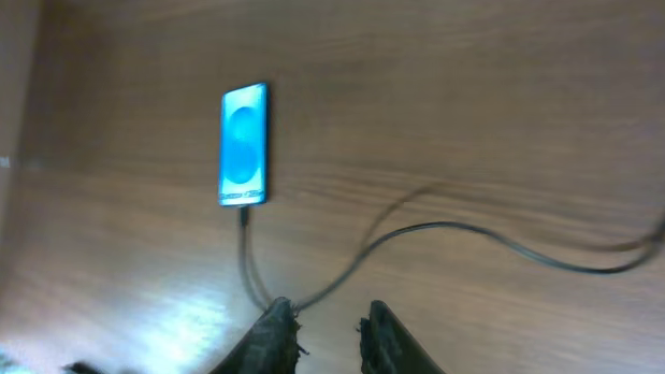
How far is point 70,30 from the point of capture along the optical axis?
2.347ft

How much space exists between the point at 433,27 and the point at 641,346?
334 millimetres

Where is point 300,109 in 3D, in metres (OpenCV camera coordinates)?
(-0.040, -0.096, 0.430)

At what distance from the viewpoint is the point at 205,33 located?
525 mm

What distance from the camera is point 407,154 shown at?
36.3cm

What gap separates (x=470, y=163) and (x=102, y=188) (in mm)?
594

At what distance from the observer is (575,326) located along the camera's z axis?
284 mm

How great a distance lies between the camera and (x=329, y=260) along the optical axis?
1.274 ft

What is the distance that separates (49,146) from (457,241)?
0.794 meters

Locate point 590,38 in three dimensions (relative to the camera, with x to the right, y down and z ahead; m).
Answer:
(0.225, -0.130, 0.302)

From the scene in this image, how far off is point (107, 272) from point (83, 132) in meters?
0.274

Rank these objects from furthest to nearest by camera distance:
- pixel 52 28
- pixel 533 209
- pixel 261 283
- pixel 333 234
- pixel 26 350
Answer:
pixel 52 28
pixel 26 350
pixel 261 283
pixel 333 234
pixel 533 209

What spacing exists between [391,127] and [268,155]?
0.163 metres

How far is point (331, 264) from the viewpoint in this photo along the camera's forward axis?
38.6cm

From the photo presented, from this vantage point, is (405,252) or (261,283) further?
(261,283)

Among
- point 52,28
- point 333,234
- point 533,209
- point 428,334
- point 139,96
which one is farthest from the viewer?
point 52,28

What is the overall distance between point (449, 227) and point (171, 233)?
390 mm

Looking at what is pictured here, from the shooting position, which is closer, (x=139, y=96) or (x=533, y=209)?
(x=533, y=209)

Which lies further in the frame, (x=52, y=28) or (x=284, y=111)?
(x=52, y=28)

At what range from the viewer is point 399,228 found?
358 millimetres

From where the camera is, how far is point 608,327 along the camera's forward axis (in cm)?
27.4

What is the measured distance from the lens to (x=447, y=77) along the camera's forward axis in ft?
1.161

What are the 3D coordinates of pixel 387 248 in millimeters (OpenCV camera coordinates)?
(57, 64, 360)
